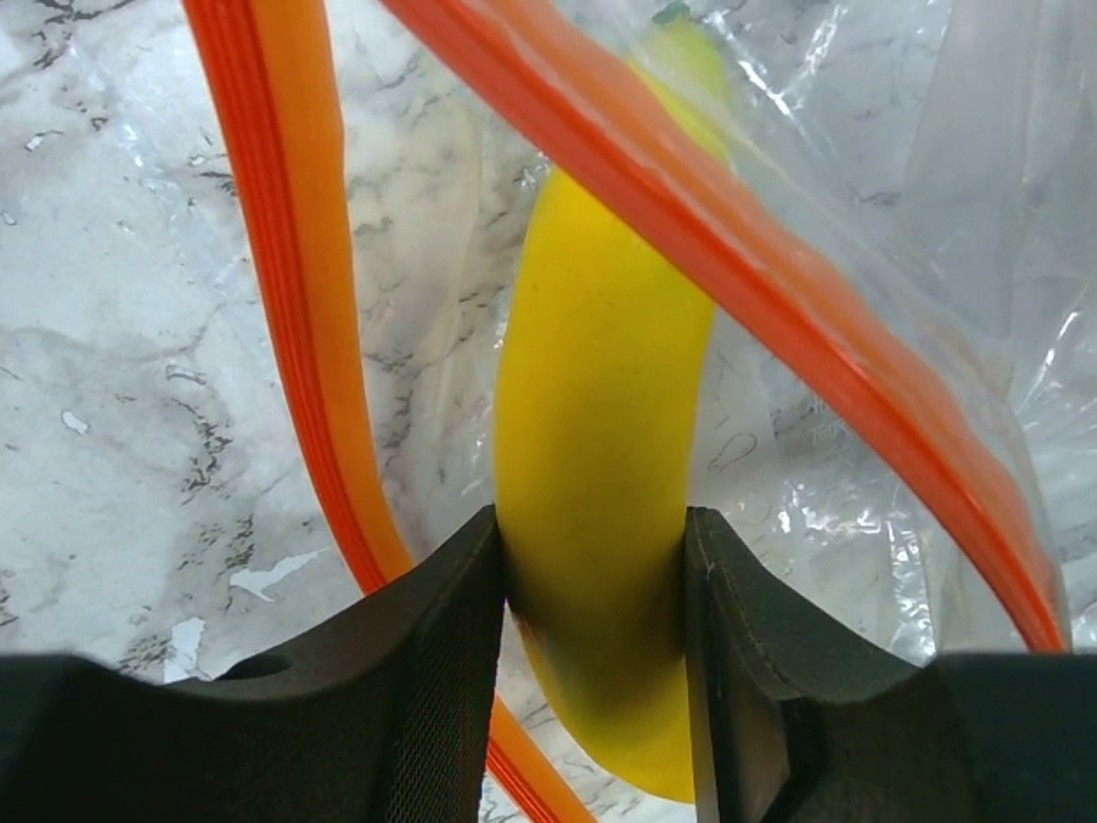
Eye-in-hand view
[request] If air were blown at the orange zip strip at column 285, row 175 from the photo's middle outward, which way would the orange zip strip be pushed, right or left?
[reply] left
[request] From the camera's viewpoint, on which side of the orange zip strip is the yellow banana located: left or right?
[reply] right
